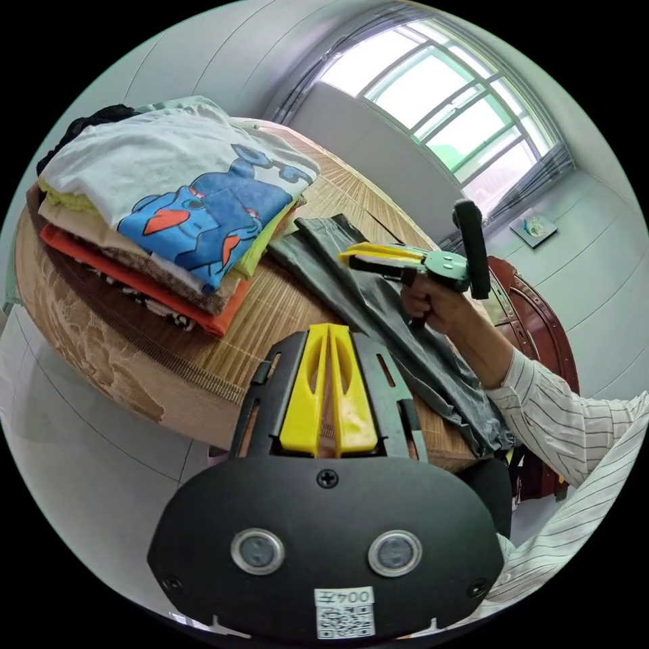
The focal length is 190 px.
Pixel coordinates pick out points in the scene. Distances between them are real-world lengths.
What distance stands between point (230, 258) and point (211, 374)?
0.380 ft

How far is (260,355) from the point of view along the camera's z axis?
0.683 ft

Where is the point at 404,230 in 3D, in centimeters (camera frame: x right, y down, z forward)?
(47.9, -61.7, 102.7)

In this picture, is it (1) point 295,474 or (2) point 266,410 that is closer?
(1) point 295,474

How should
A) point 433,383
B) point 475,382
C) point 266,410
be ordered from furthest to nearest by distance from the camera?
1. point 475,382
2. point 433,383
3. point 266,410

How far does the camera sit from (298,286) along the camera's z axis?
294mm

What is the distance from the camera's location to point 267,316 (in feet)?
0.780

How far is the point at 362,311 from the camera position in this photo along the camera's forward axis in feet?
1.133

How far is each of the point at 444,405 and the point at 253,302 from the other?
0.431 metres

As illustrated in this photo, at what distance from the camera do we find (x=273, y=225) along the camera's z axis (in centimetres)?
18.5

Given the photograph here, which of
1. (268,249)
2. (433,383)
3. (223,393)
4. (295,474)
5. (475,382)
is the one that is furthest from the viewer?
(475,382)

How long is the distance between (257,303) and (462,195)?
9.412ft

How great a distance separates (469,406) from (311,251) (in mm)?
621

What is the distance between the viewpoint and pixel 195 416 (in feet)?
0.588

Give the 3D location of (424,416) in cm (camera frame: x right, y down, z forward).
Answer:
(20.1, 17.6, 34.0)

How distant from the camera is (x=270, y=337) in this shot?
226 millimetres

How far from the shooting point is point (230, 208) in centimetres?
13.5

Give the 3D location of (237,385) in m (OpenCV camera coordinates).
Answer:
(-0.091, 0.056, 0.179)

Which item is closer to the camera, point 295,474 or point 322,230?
point 295,474

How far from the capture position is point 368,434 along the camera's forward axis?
0.064 meters

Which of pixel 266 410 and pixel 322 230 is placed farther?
pixel 322 230

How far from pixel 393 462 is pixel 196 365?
0.620 ft

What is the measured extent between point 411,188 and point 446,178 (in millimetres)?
498
